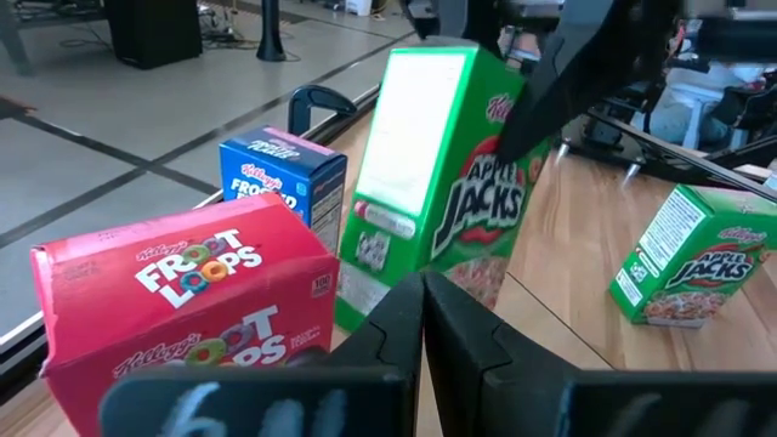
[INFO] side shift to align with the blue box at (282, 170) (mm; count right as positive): -77
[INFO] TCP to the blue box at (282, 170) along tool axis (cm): 14.0
